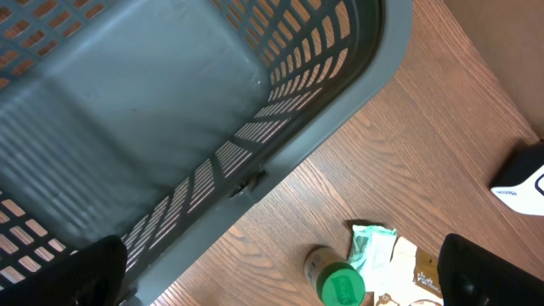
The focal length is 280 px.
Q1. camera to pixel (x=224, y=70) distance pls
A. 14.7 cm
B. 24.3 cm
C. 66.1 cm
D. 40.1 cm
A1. D

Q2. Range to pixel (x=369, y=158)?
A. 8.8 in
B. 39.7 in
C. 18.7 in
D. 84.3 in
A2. C

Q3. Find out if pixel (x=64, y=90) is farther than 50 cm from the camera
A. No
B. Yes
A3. A

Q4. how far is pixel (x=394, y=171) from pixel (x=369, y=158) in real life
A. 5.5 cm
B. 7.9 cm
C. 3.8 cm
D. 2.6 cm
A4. A

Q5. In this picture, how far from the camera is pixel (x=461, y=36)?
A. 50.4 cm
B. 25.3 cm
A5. A

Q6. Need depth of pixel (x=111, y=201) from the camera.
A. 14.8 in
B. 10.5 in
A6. A

